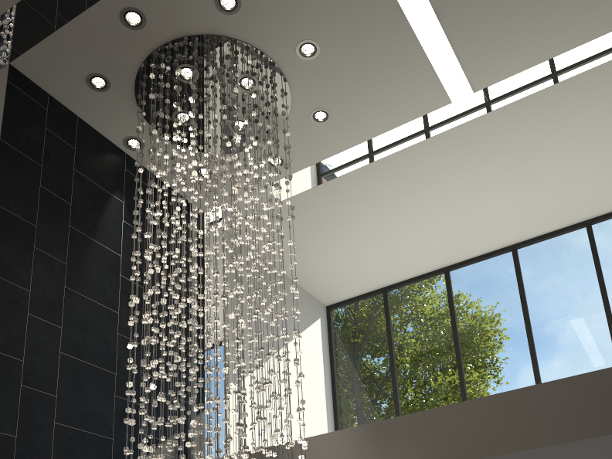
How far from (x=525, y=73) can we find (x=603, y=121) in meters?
1.09

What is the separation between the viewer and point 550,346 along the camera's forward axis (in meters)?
7.39

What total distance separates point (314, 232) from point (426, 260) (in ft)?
5.14

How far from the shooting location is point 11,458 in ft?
14.1

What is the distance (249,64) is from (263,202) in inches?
50.9

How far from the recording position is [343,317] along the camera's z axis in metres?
9.11

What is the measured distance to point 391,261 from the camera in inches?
333

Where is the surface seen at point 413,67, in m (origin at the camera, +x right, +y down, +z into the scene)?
(0.89, -1.28, 6.00)

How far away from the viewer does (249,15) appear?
5543 mm

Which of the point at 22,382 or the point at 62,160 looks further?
the point at 62,160

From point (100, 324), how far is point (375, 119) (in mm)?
3040

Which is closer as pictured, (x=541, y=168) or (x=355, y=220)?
(x=541, y=168)

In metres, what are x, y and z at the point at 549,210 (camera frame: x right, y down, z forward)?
(2.73, -0.21, 7.72)

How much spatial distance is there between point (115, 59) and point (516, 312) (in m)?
4.97

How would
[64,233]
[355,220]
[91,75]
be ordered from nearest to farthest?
[64,233] → [91,75] → [355,220]

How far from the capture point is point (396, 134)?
6.63 m

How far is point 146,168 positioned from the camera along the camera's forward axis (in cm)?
685

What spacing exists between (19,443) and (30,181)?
6.81 feet

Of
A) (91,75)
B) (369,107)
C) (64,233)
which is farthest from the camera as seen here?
(369,107)

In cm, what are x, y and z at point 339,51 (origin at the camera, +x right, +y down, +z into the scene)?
(27, -136, 583)

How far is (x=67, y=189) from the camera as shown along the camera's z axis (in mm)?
5793

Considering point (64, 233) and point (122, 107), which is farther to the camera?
point (122, 107)

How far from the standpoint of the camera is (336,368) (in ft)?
28.8
